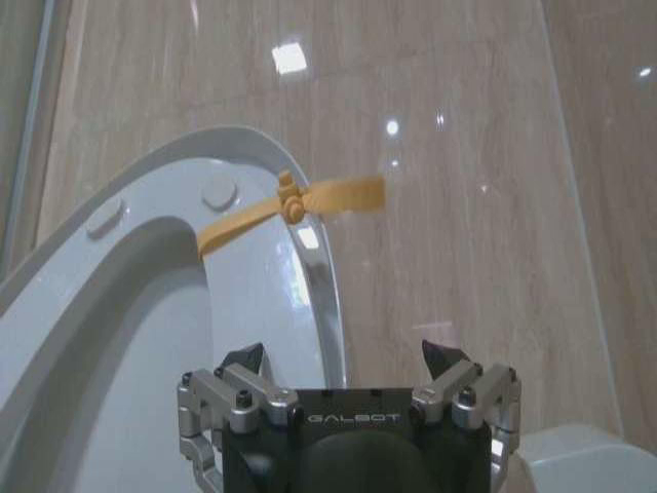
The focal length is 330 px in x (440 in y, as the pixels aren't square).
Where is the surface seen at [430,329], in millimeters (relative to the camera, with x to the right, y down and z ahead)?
(142, 83, 477)

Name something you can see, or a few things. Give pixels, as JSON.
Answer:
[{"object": "strap", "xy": [298, 205]}]

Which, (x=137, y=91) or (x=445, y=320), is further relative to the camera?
(x=137, y=91)

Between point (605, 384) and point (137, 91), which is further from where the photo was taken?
point (137, 91)

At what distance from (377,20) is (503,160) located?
0.301 meters

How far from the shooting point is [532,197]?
1.575ft

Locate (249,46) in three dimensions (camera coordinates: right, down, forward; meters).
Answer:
(-0.164, -0.310, 0.674)

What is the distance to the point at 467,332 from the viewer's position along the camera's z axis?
0.464 meters

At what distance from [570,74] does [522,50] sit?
87mm

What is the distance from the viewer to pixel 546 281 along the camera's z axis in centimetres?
45.3

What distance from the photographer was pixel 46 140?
0.714m

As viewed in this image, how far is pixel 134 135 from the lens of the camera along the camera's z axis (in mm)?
679

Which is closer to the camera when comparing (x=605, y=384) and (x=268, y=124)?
(x=605, y=384)

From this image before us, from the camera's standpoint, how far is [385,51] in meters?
0.593

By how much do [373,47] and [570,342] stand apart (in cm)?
46.6

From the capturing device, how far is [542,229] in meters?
0.468

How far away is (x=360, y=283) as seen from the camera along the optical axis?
1.684 ft

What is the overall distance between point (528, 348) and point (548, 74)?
319 millimetres
